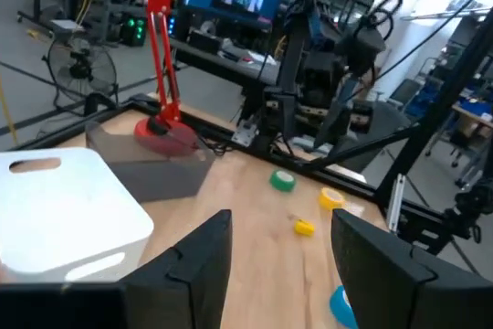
Q1. How do I reposition the tool tip sideways and up or down so it's aimed at the blue tape, in centimetres? Count left and up as positive.
A1. (-11.8, -28.3)

Q2. Along the approach axis only, how far from the fingertips to the blue tape, in centimetres?
A2. 22.9

